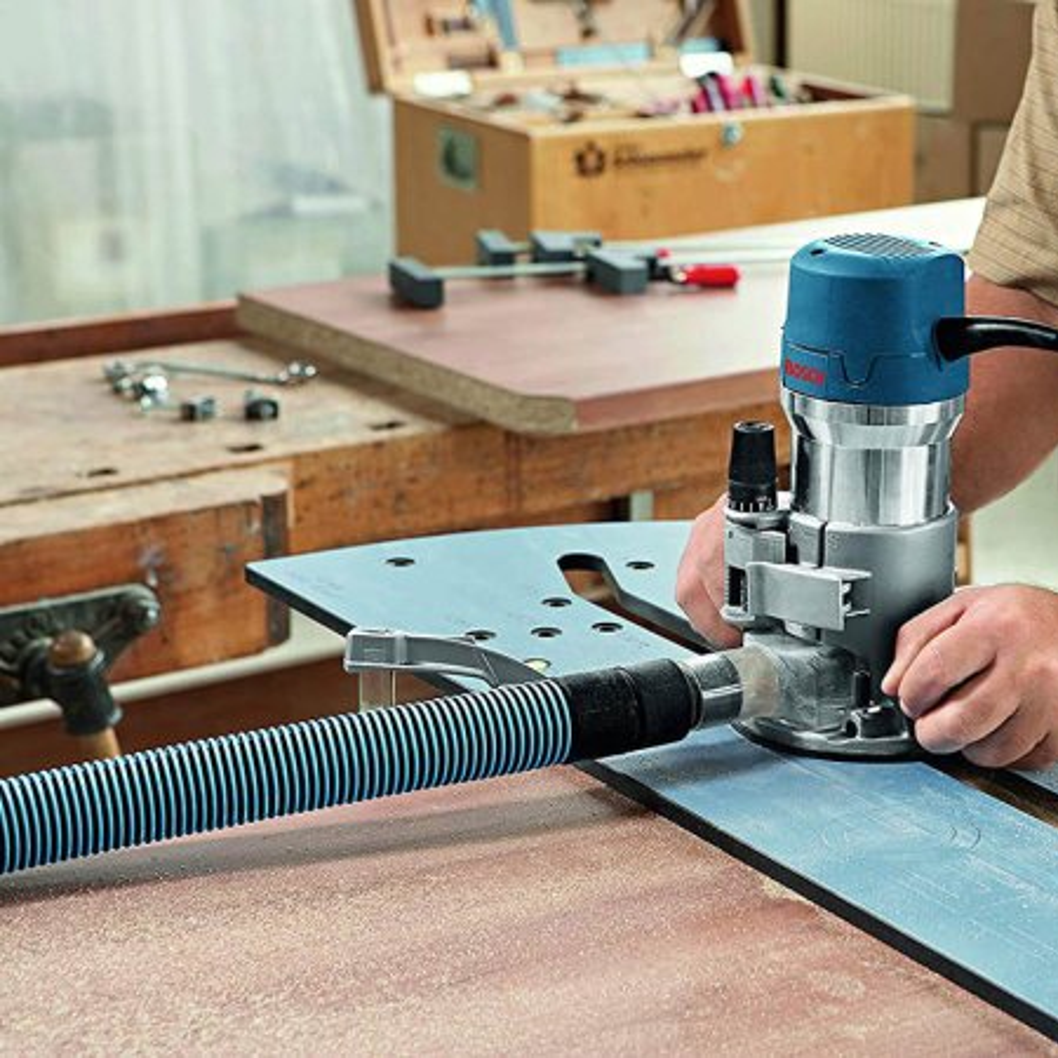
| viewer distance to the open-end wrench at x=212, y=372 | 8.7 feet |
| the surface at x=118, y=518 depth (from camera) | 7.6 feet |
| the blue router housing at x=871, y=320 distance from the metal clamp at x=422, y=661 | 1.0 feet |
